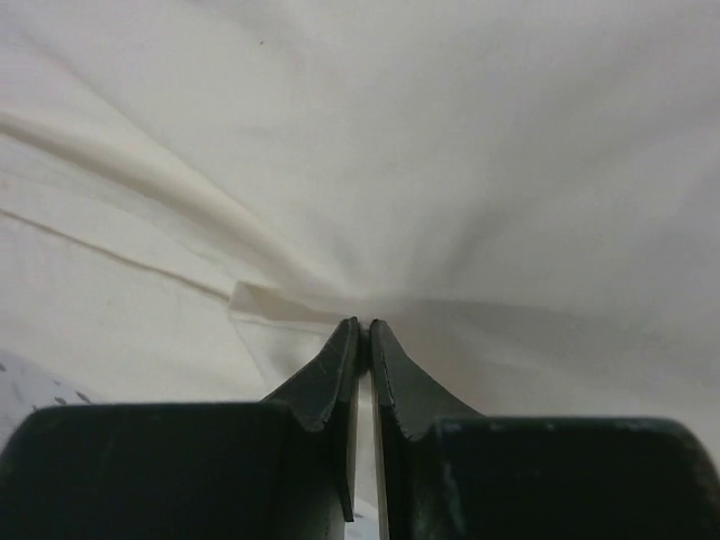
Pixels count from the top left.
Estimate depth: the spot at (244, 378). 230 mm.
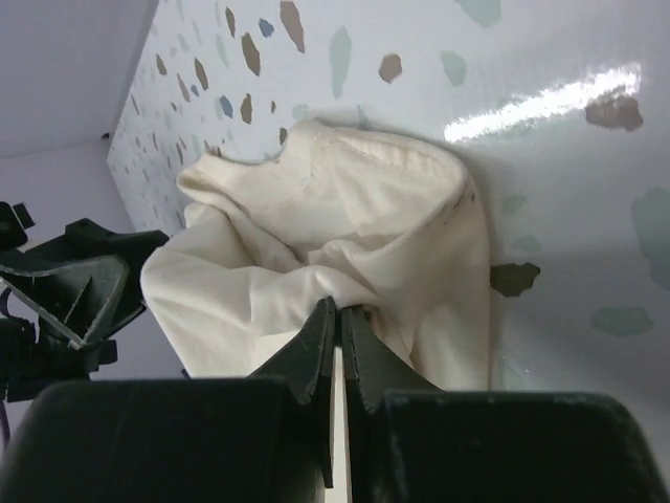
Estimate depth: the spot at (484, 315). 131 mm.
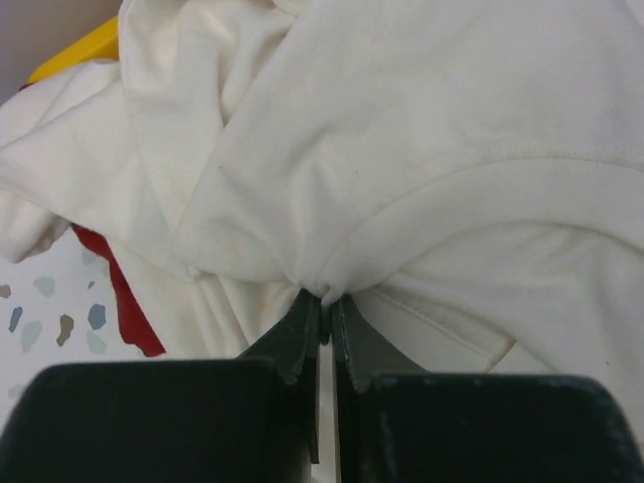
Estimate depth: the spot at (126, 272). 164 mm.
